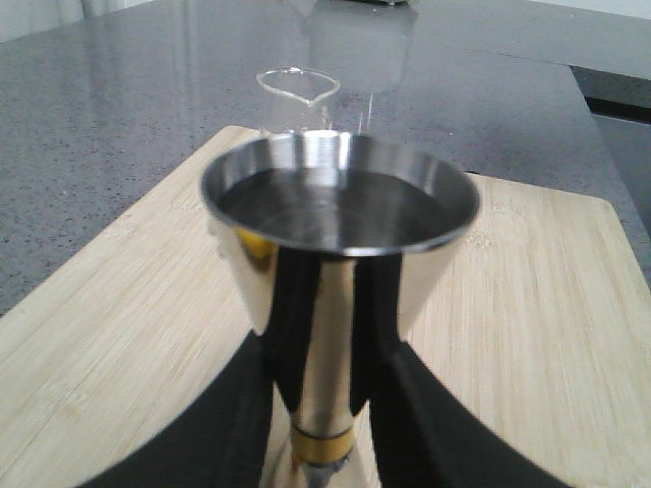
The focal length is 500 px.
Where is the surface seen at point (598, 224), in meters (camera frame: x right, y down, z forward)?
(0.169, 0.000, 0.315)

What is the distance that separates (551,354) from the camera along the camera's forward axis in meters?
0.22

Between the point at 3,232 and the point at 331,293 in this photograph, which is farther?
the point at 3,232

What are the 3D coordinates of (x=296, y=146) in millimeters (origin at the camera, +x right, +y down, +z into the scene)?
(-6, -17, 108)

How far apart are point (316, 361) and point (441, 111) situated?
1.521 feet

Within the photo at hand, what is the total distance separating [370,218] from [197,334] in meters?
0.13

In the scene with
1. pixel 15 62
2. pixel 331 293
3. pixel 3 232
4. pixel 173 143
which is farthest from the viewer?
pixel 15 62

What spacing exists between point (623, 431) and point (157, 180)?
29.3cm

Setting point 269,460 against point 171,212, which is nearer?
point 269,460

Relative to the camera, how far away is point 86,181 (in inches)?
13.06

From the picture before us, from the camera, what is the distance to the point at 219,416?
0.08m

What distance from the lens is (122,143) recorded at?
14.98 inches

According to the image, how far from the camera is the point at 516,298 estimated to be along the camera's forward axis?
0.25 metres

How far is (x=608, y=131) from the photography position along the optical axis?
756 millimetres

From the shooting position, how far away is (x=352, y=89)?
1.762ft

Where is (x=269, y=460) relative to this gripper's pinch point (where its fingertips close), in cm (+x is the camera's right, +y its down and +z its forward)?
(-1.8, 4.4, 4.8)

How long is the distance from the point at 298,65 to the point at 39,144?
31.2cm

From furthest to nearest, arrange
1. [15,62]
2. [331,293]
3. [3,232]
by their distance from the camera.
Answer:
[15,62] > [3,232] > [331,293]

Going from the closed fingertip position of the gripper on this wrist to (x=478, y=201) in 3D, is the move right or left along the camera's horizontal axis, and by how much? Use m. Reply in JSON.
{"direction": "right", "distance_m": 0.028}

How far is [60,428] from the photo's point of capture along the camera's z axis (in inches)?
6.62

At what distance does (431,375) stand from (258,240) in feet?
0.15

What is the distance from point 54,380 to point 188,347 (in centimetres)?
4.8

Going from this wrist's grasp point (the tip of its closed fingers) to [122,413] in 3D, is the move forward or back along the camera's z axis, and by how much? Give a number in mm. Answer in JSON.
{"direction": "forward", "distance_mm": 59}

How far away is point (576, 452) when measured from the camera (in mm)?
180

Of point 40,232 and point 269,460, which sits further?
point 40,232

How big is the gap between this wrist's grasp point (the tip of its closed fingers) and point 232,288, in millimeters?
125

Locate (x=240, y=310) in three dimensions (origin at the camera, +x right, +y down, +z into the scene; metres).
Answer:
(-0.038, 0.039, 0.223)
